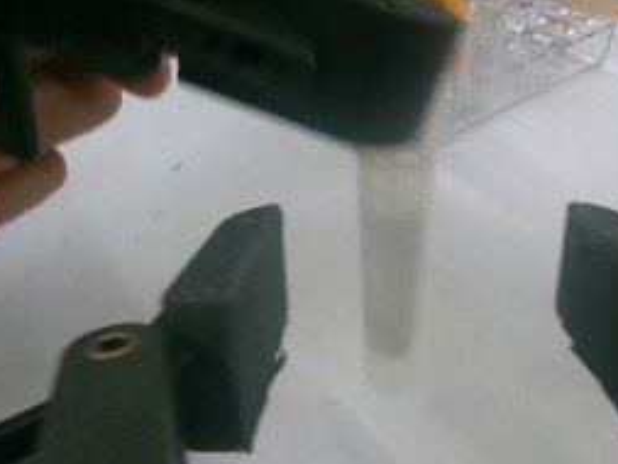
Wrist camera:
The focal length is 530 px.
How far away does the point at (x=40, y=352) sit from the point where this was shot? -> 23.6 centimeters
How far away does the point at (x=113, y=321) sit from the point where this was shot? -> 24.3 centimeters
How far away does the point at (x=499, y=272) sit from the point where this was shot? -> 23.2 centimeters
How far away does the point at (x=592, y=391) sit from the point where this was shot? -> 18.4 centimeters
